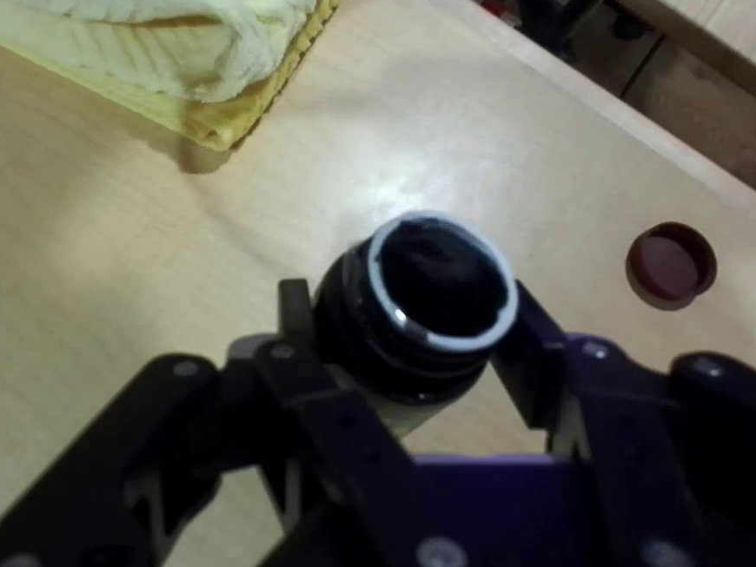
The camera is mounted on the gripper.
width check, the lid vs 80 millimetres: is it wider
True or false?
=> false
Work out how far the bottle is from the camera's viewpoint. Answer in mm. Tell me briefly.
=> It's 144 millimetres away.
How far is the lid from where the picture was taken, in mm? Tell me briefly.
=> 330 millimetres from the camera.
